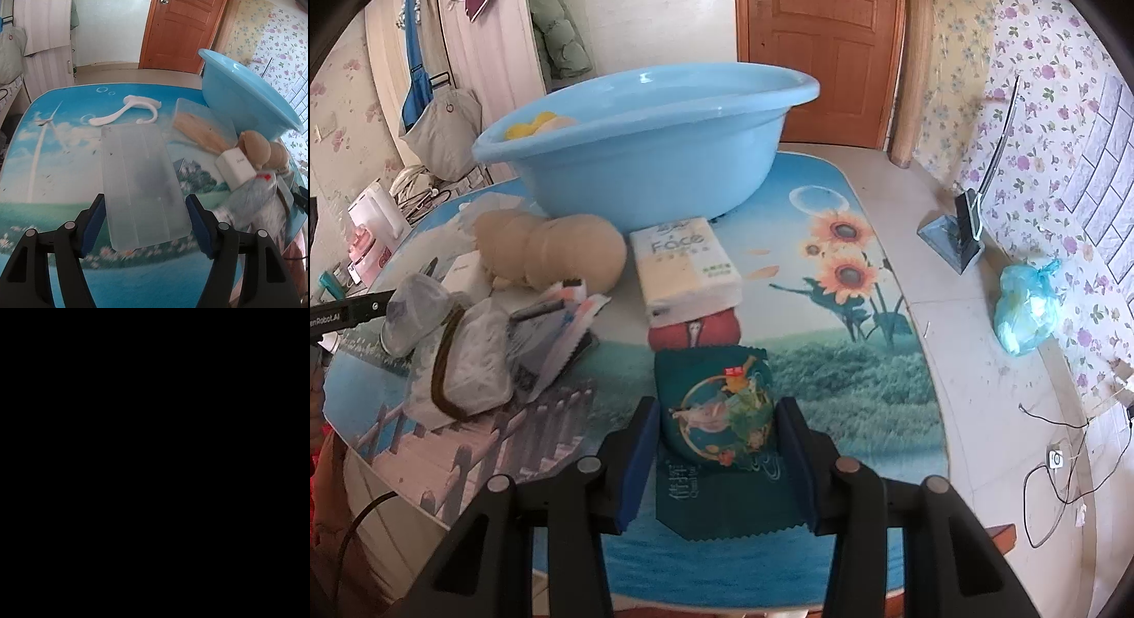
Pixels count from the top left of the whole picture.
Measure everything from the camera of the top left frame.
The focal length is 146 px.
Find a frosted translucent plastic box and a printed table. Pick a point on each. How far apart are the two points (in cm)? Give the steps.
Frosted translucent plastic box: pixel (141, 182), depth ≈ 11.3 cm
Printed table: pixel (50, 166), depth ≈ 13.2 cm
Difference across the image ≈ 10.0 cm
Depth difference = 13.2 - 11.3 = 1.9 cm
Distance = √(difference across the image² + depth difference²) = √(10.0² + 1.9²) = 10.2 cm
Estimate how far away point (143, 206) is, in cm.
10.4
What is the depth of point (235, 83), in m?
0.14
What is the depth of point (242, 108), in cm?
16.1
